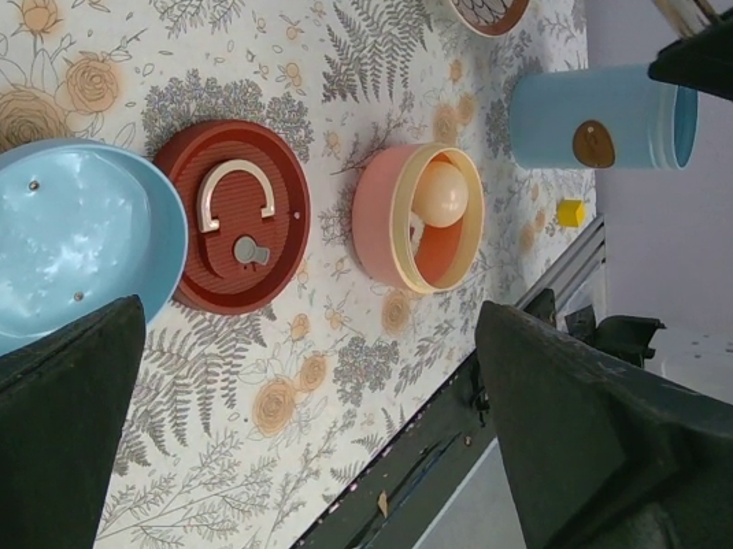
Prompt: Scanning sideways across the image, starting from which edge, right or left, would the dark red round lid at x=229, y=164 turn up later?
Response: right

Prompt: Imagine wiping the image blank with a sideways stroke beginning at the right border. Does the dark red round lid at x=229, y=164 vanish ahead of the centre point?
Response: no

